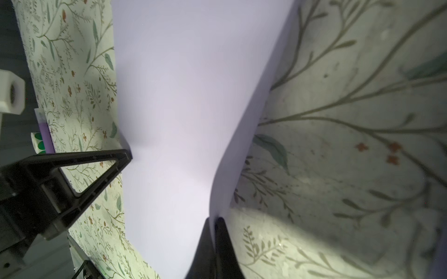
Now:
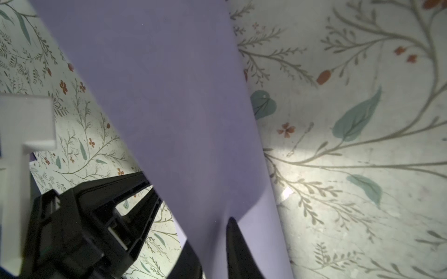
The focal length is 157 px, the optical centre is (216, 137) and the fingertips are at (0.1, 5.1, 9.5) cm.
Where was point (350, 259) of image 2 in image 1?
[277, 247]
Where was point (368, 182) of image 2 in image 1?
[271, 142]
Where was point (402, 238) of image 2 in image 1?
[320, 212]
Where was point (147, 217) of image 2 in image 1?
[92, 190]
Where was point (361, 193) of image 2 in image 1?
[268, 156]
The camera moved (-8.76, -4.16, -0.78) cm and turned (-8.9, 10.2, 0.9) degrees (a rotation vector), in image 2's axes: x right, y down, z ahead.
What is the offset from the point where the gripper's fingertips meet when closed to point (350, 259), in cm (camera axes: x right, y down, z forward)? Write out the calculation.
In image 1: (277, 247)
Lens distortion: small
Without the rotation = (277, 247) rotated by (8.9, -10.2, -0.9) degrees = (244, 209)
Shift in x = 244 − 350 = -106 px
Pixels from centre = 244 − 216 = 28 px
Depth = (focal length × move right − pixels from centre × move ahead) ÷ shift = (157 × (-8.76) − 28 × (-0.78)) ÷ (-106) = (-1375.32 − (-21.84)) ÷ (-106) = -1353.48 ÷ (-106) = 12.8 cm
Right of the camera ≈ 11.0 cm
Down from the camera ≈ 9.3 cm
From the fingertips = (right, down, depth) − fingertips = (11.0, 9.3, 12.8) − (0.1, 5.1, 9.5) = (10.9, 4.2, 3.3) cm
Between the fingers? no
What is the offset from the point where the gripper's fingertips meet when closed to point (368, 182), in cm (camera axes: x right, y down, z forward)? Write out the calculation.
In image 1: (271, 142)
Lens distortion: small
Without the rotation = (271, 142) rotated by (8.9, -10.2, -0.9) degrees = (241, 117)
Shift in x = 241 − 368 = -127 px
Pixels from centre = 241 − 216 = 25 px
Depth = (focal length × move right − pixels from centre × move ahead) ÷ shift = (157 × (-8.76) − 25 × (-0.78)) ÷ (-127) = (-1375.32 − (-19.5)) ÷ (-127) = -1355.82 ÷ (-127) = 10.7 cm
Right of the camera ≈ 10.4 cm
Down from the camera ≈ 2.9 cm
From the fingertips = (right, down, depth) − fingertips = (10.4, 2.9, 10.7) − (0.1, 5.1, 9.5) = (10.3, -2.2, 1.2) cm
Between the fingers? no
